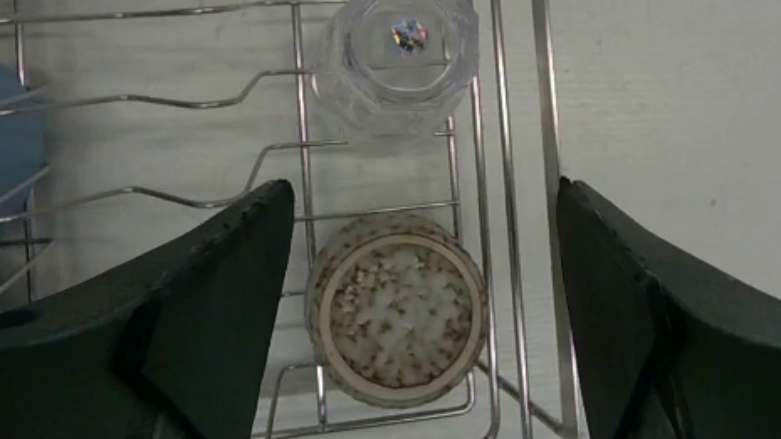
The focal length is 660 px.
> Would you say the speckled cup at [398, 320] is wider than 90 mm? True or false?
False
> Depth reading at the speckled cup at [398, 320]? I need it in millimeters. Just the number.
233
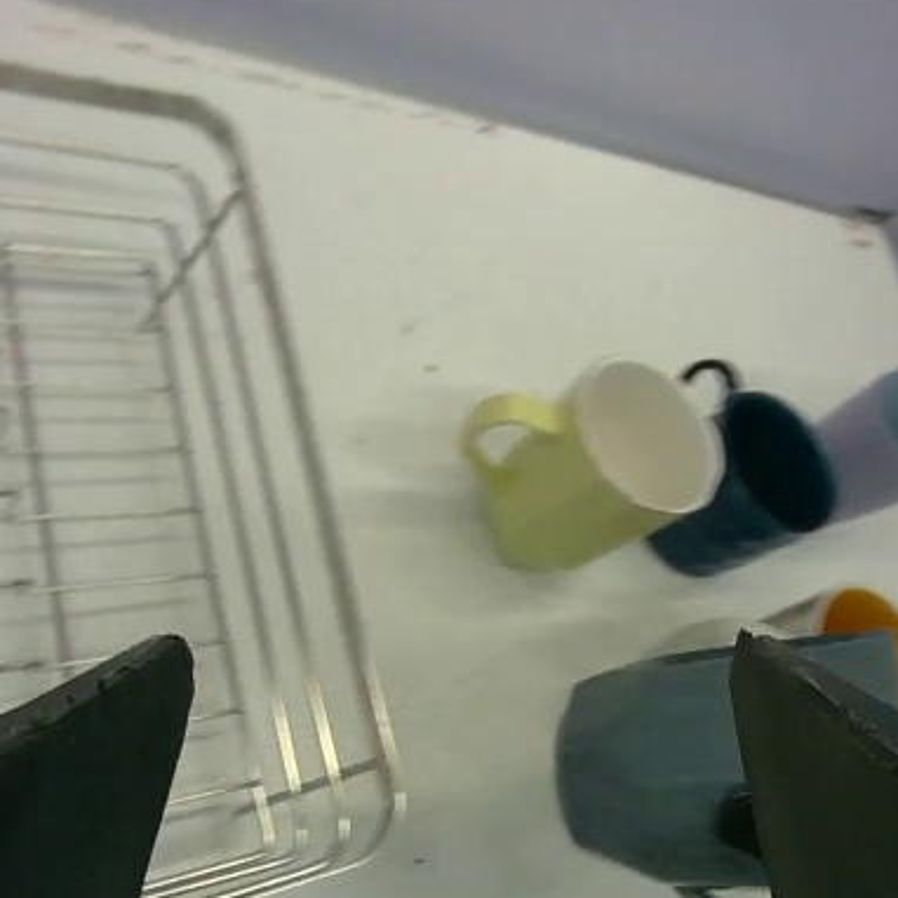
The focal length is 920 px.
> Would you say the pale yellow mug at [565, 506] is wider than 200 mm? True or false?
False
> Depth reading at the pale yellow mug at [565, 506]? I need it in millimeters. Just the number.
433
